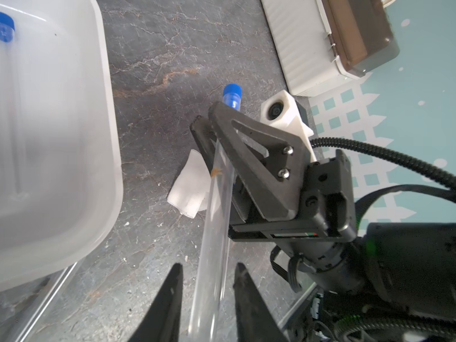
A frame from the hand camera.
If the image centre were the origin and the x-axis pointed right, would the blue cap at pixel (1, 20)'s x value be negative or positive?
negative
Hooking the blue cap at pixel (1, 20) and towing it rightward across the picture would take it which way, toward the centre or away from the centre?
toward the centre
